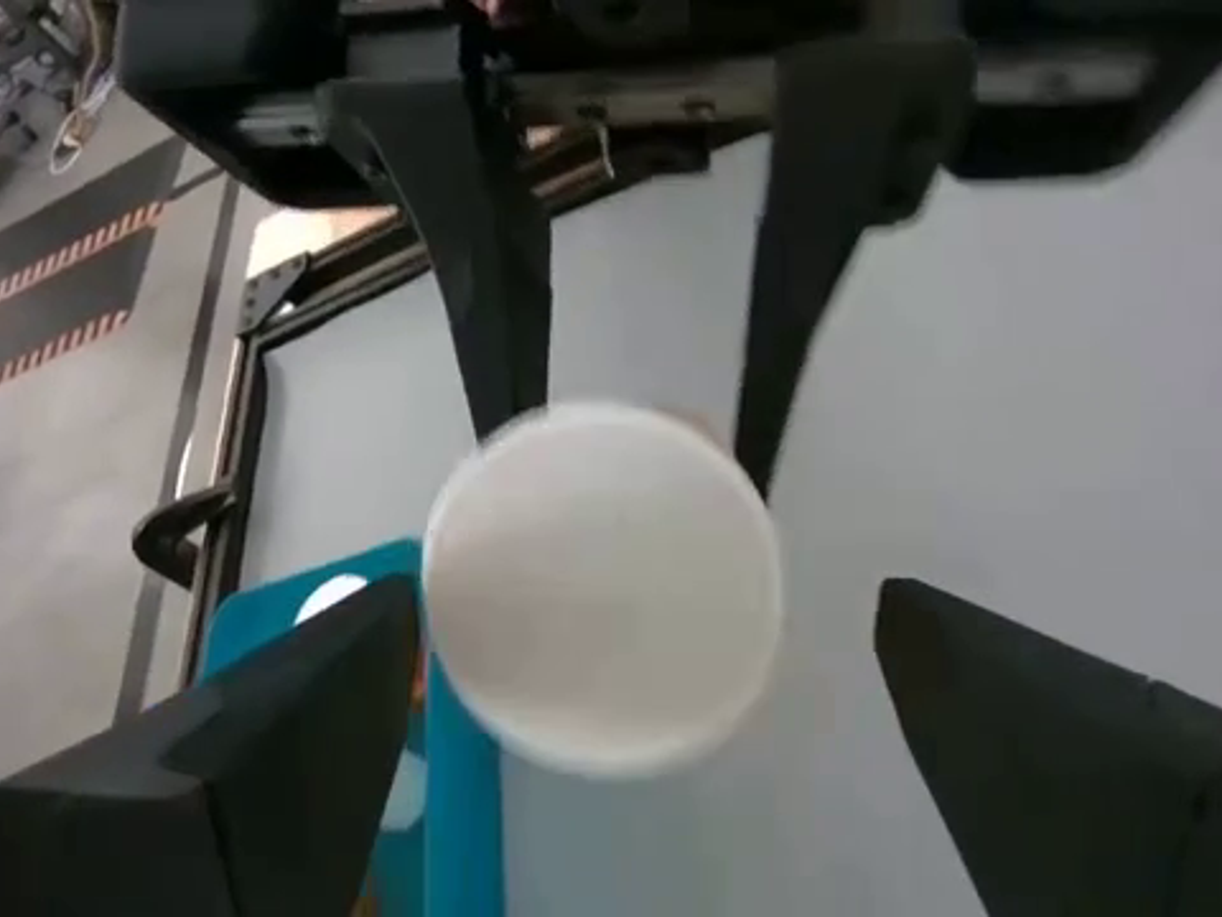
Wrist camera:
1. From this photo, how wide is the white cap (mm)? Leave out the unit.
43
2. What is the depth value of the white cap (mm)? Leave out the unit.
97
